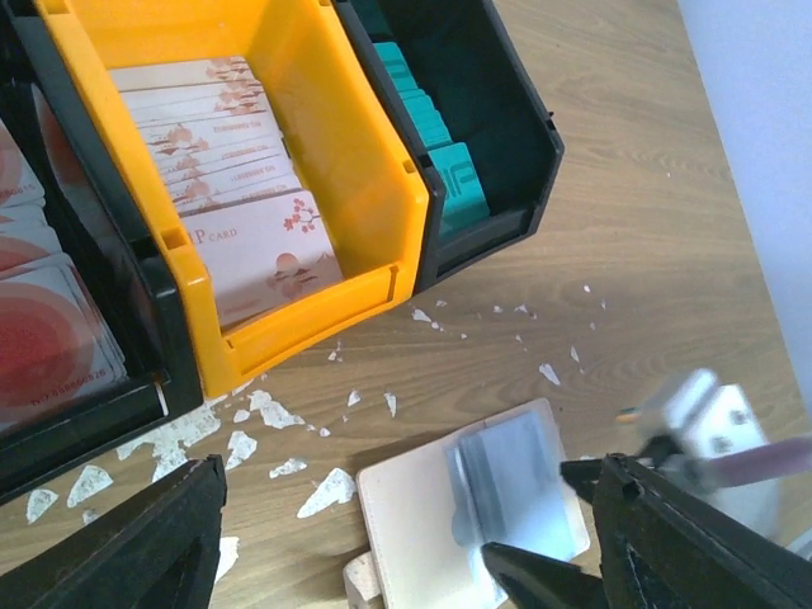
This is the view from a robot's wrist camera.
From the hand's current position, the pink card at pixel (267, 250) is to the left.
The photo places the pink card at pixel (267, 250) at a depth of 25 cm.
